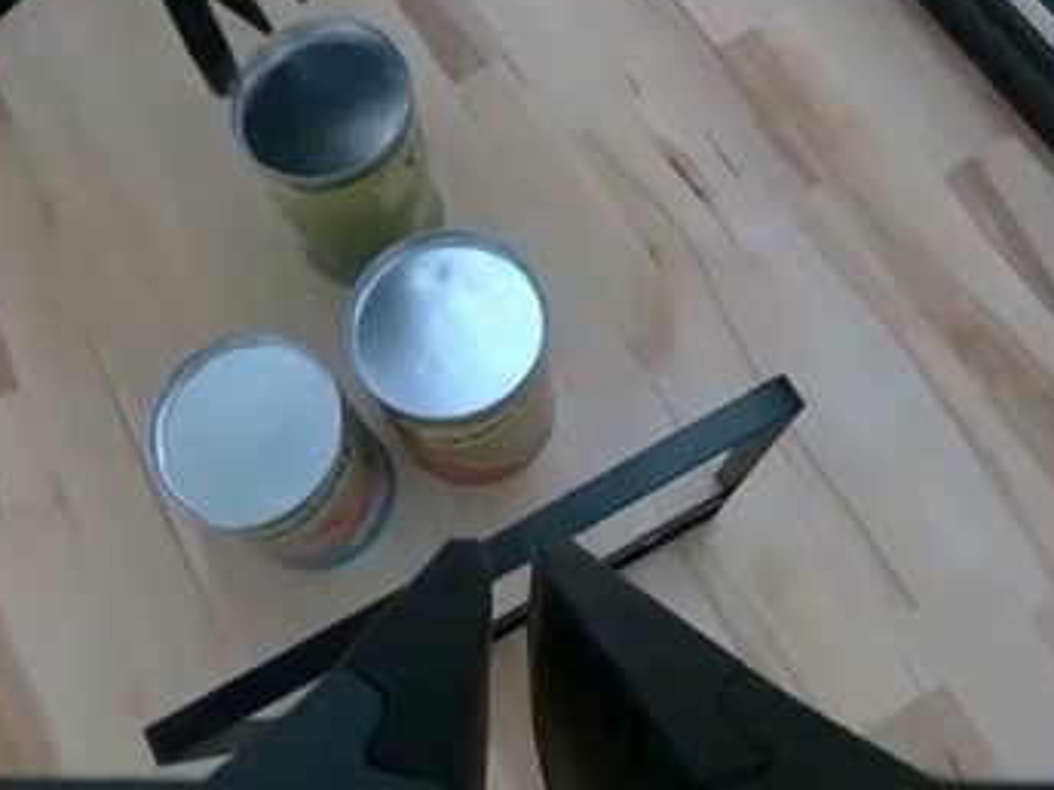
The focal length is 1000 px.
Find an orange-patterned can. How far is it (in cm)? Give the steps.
Position in the image: (448, 307)
Edge pixels: (356, 366), (545, 349)
Apparent size = sqrt((545 - 356)^2 + (366 - 349)^2) = 190 px
Actual size: about 6.3 cm
Distance from the camera = focal length * actual size / apparent size = 1000 * 6.3 / 190 = 33.2 cm
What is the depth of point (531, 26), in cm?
52.2
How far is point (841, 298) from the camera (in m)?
0.455
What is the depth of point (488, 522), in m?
0.413
